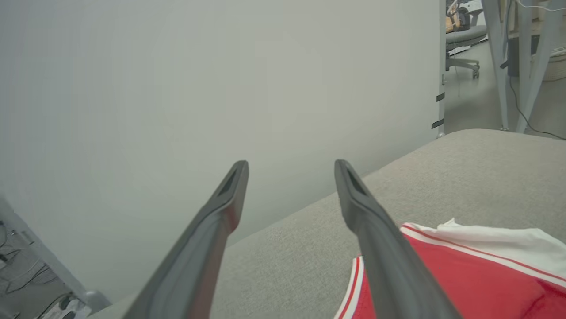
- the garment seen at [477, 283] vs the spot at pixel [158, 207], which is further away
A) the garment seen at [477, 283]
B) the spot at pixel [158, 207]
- B
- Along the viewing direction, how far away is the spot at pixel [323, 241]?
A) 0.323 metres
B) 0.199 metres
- A
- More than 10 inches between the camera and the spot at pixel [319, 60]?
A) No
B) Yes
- B
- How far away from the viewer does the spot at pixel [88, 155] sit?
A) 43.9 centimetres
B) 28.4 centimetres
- A
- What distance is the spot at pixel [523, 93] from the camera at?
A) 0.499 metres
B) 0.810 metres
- B
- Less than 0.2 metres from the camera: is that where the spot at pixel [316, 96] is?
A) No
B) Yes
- A
